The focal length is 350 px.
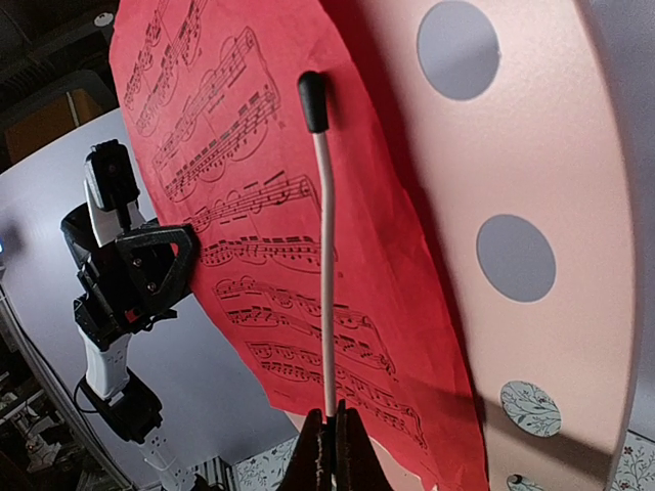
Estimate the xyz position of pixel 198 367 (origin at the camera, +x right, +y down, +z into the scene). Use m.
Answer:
(-0.329, 0.313, 0.800)

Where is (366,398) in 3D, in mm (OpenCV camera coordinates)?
(18, 71, 150)

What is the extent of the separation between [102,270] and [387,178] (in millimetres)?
230

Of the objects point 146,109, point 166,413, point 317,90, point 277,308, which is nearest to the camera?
point 317,90

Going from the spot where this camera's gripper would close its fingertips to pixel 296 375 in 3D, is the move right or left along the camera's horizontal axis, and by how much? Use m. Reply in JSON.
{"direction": "left", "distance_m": 0.020}

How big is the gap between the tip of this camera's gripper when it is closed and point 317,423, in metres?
0.014

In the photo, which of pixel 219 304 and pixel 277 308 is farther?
pixel 219 304

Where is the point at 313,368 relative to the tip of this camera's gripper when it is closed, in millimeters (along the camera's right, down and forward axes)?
(-9, 14, 84)

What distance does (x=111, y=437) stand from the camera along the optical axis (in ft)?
2.331

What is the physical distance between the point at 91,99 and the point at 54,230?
2188 mm

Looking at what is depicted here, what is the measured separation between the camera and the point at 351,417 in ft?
0.274

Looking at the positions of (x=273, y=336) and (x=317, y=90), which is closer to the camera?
(x=317, y=90)

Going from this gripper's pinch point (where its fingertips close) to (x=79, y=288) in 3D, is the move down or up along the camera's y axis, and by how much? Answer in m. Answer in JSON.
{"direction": "down", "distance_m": 0.055}

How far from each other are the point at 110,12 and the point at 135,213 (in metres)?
2.540

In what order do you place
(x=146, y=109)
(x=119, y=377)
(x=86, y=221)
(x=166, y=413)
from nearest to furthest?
(x=146, y=109)
(x=86, y=221)
(x=119, y=377)
(x=166, y=413)

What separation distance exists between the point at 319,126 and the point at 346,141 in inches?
0.40

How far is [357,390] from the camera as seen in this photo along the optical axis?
15.2 cm

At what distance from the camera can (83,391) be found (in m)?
0.438

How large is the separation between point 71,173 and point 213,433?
75.9 cm

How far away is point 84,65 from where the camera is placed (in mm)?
2068

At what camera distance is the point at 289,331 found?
0.175 m

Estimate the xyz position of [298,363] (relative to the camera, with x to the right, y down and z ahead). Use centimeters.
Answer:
(-1.7, 6.7, 18.6)

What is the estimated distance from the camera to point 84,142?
2.139ft

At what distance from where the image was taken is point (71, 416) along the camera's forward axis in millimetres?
648

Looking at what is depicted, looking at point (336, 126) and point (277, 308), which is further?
point (277, 308)

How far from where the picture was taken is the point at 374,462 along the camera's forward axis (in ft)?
0.213

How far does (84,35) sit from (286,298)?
2.806 m
